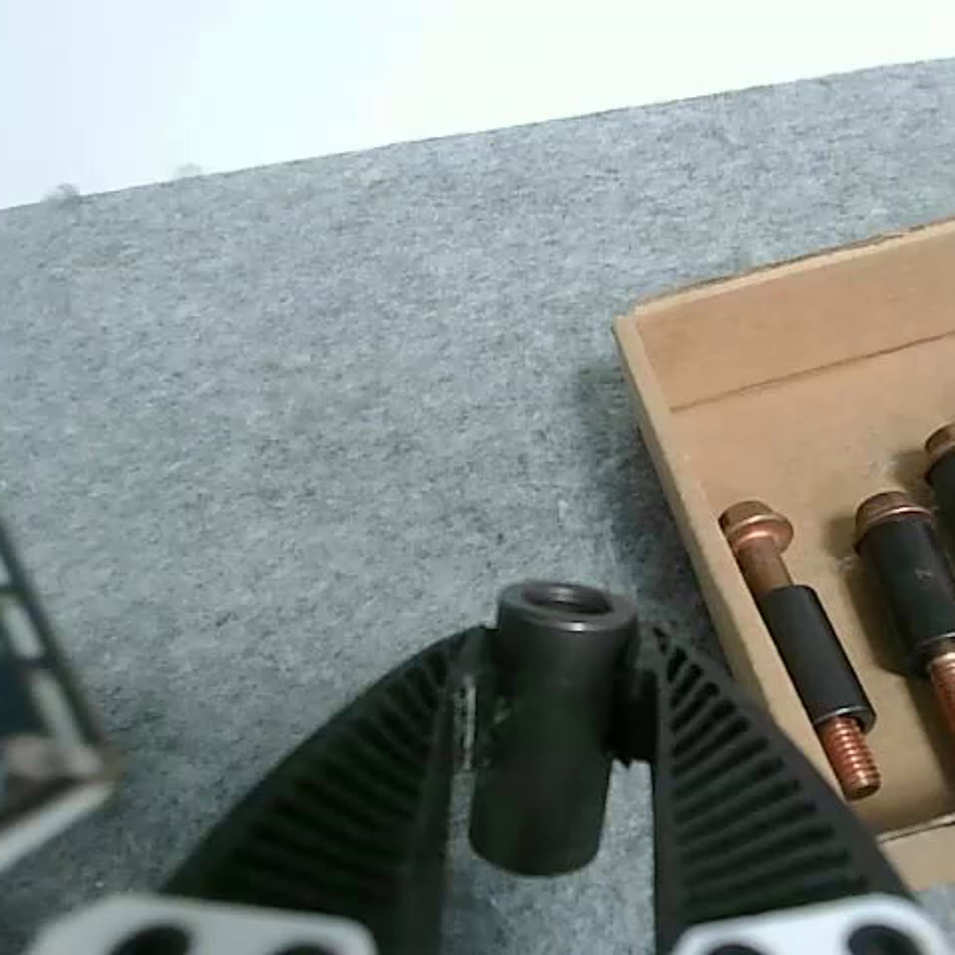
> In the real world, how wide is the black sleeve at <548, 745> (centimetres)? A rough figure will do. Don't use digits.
two centimetres
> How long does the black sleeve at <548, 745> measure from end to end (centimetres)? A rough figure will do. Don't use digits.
four centimetres
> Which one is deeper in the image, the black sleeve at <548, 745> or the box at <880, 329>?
the box
